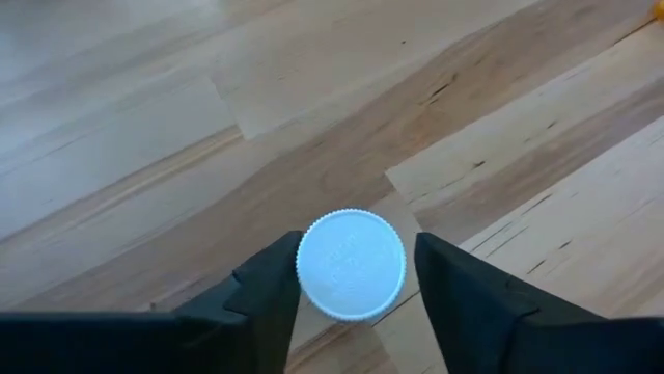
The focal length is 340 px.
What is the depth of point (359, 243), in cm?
8.2
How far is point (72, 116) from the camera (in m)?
0.164
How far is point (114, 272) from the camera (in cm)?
14.1
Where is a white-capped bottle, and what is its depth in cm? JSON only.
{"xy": [351, 263], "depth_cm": 8.1}
